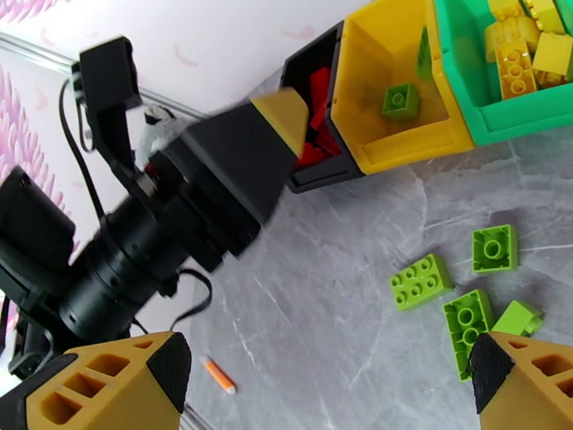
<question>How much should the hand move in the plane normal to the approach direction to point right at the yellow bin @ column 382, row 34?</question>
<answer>right by 0.061 m, then up by 0.079 m</answer>
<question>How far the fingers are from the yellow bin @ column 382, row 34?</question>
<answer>about 0.361 m</answer>
